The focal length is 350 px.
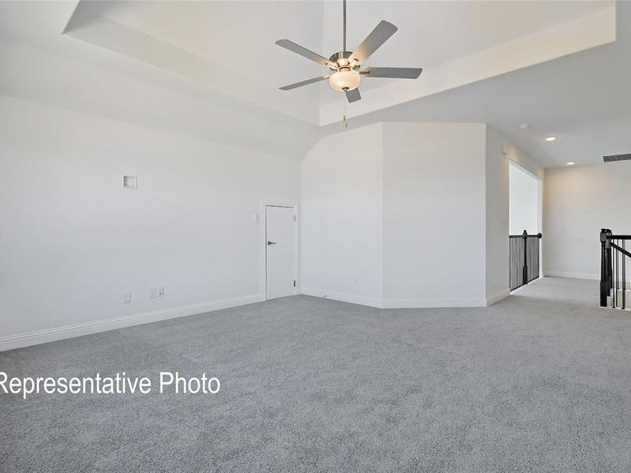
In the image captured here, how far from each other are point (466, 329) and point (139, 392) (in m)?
3.38

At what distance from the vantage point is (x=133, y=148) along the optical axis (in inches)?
180

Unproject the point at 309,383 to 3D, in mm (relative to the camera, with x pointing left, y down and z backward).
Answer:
(41, 1140, -2680)

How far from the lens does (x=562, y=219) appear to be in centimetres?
837

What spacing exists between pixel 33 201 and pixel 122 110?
55.5 inches

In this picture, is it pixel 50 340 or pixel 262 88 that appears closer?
pixel 50 340

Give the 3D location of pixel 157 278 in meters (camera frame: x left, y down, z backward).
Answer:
(2.14, 0.57, -4.80)

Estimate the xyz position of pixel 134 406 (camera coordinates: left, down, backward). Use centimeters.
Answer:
(123, 116, -241)

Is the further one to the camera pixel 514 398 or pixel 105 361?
pixel 105 361

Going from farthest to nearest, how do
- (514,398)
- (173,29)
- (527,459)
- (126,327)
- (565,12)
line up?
(126,327)
(173,29)
(565,12)
(514,398)
(527,459)

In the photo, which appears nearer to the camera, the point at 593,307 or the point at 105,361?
the point at 105,361

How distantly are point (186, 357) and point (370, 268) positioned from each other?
122 inches

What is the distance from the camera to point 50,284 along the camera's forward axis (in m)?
3.93

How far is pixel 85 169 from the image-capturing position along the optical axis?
4173mm

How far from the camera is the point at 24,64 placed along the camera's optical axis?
3406 mm

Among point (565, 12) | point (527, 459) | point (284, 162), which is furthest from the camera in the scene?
point (284, 162)

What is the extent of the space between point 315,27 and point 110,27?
84.5 inches

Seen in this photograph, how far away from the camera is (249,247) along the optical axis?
586 cm

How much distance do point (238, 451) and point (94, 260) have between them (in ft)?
11.0

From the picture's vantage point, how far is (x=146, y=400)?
2.49 meters

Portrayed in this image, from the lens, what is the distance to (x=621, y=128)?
5277 mm

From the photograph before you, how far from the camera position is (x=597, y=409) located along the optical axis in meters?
2.16

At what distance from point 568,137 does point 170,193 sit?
6.57 meters
